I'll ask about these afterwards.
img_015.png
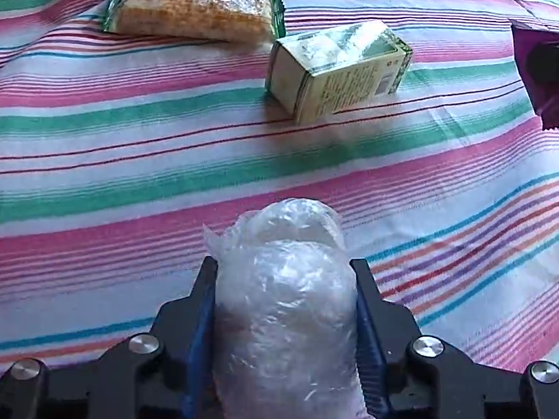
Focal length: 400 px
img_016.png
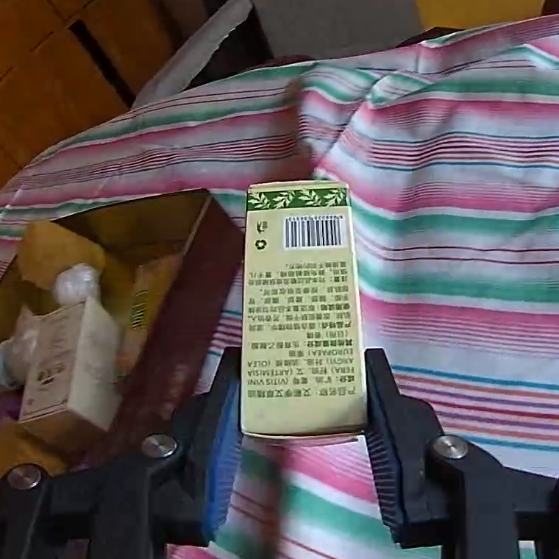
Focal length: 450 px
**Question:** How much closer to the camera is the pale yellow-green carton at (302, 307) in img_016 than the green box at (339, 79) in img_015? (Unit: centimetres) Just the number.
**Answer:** 6.6

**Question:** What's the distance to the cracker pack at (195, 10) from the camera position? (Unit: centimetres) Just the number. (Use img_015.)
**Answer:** 21.1

